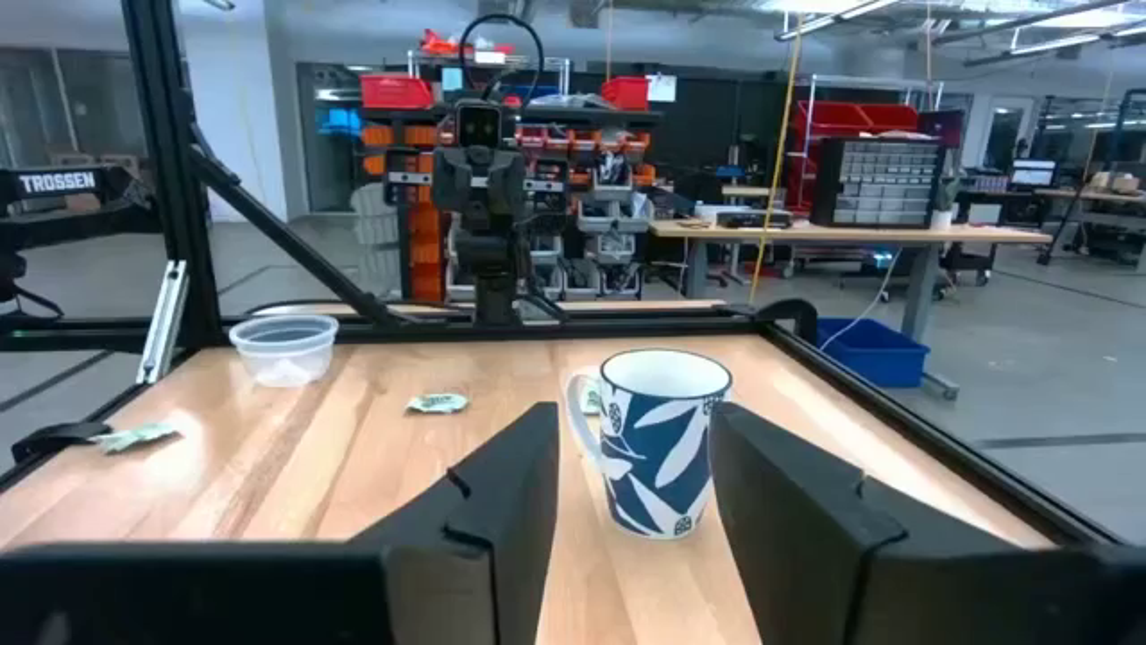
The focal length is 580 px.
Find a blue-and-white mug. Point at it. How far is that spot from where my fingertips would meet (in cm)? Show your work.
Where the fingertips would meet: pixel (632, 423), depth ~ 10.9 cm
Blue-and-white mug: pixel (641, 414), depth ~ 33.9 cm
Ahead = object depth - fingertip depth = 33.9 - 10.9 = 23.0 cm
Right of the fingertips ~ 2.8 cm
Down from the fingertips ~ 3.4 cm
Distance = sqrt(ahead**2 + right**2 + down**2) = sqrt(23.0**2 + 2.8**2 + 3.4**2) = 23.4 cm
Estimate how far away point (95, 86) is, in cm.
458.3
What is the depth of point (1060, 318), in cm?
384.0
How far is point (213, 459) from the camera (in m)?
0.446
